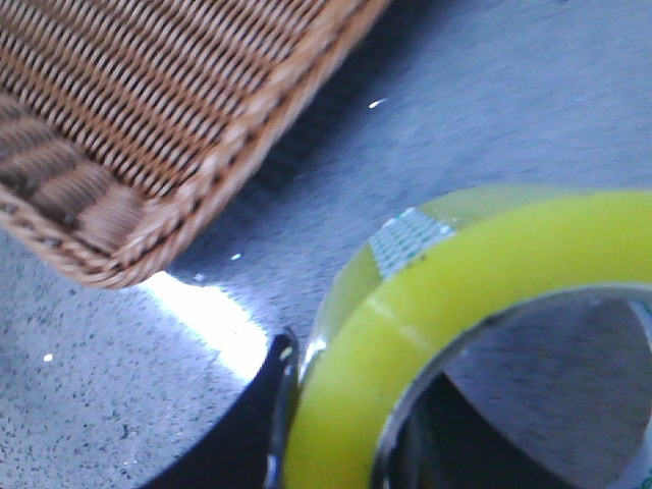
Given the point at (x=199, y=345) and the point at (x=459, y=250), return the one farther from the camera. the point at (x=199, y=345)
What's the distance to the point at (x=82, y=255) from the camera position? 0.206 metres
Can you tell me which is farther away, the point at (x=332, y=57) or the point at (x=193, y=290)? the point at (x=193, y=290)
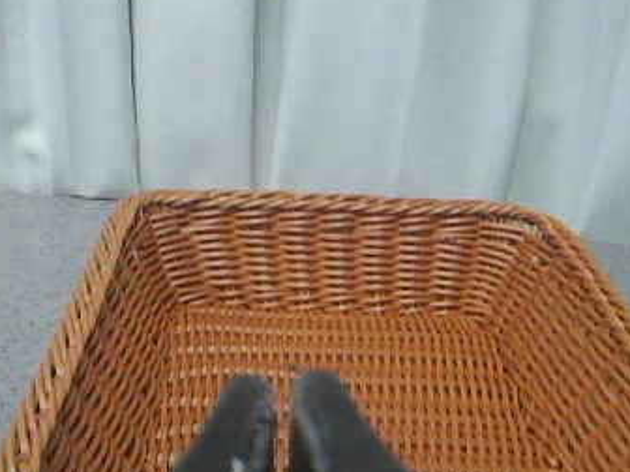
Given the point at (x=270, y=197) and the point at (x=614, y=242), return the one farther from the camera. the point at (x=614, y=242)
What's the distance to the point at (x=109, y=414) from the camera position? 0.359 metres
